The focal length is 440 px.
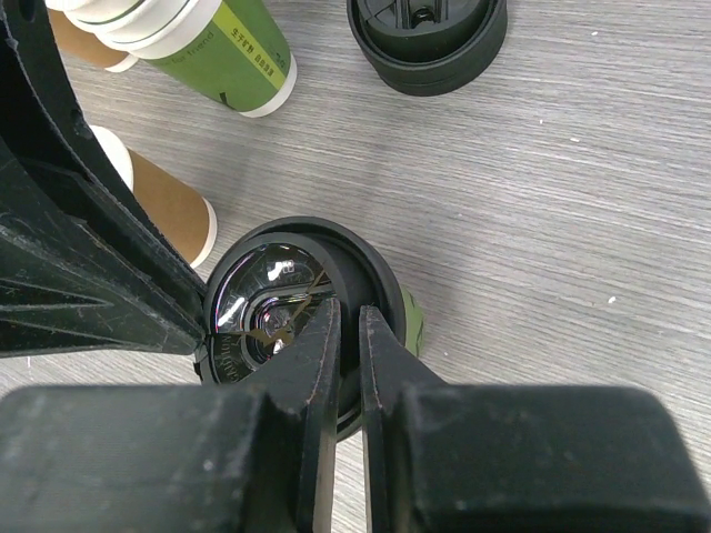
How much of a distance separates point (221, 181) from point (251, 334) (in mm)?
198

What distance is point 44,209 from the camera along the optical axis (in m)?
0.114

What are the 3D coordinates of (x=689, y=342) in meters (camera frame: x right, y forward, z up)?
(0.163, 0.211, -0.038)

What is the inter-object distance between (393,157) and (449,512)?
0.264 m

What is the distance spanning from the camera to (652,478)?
0.100ft

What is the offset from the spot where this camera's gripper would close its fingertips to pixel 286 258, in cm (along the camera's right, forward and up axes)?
(-2.3, 0.9, 2.1)

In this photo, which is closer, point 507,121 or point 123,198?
point 123,198

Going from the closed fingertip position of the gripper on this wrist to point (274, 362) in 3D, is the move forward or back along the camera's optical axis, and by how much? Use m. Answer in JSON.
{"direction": "back", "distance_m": 0.056}

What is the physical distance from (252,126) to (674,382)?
1.005 ft

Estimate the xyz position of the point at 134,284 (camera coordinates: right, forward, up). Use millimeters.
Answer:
(-71, 138, -6)

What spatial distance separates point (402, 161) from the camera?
278 millimetres

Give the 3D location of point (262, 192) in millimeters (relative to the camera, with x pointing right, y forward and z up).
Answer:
(-68, 313, 53)

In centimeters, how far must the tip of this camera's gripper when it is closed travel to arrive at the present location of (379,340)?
4.2

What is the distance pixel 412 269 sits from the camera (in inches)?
10.47

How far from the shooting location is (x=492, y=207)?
25.4cm

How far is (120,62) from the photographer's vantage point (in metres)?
0.376

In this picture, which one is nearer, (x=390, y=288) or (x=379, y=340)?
(x=379, y=340)

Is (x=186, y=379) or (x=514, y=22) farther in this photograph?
(x=186, y=379)

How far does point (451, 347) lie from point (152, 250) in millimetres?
169

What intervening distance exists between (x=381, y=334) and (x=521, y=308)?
155 mm

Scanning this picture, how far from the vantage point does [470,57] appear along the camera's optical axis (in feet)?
0.795

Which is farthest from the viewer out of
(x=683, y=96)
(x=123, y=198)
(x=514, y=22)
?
(x=514, y=22)

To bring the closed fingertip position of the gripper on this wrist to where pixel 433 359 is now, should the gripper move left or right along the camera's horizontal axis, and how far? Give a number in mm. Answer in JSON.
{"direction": "right", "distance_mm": 47}

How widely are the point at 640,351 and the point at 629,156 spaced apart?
104 millimetres

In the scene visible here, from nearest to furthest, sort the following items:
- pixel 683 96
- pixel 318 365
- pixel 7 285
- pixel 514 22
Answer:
pixel 318 365
pixel 7 285
pixel 683 96
pixel 514 22

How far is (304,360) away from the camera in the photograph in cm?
9.4

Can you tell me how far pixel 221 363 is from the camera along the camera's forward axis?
162mm
